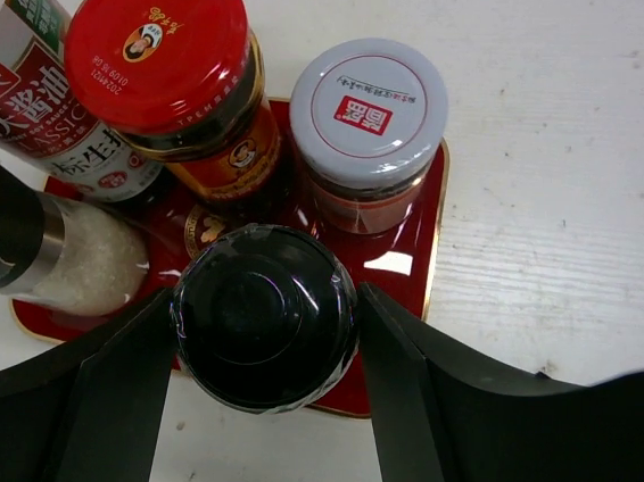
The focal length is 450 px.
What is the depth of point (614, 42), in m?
0.263
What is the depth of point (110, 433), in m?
0.091
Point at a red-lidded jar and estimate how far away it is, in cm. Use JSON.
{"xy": [164, 59], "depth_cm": 14.5}
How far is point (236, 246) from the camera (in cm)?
13.8
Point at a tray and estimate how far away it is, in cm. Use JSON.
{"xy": [395, 258], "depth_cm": 25.1}
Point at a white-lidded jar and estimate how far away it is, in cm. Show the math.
Location: (369, 107)
Edges: (291, 101), (431, 162)
Apparent size = sqrt((431 - 291)^2 + (162 - 101)^2) = 153 px
Real size: about 6.0 cm
Distance = focal length * real size / apparent size = 450 * 6.0 / 153 = 17.6 cm
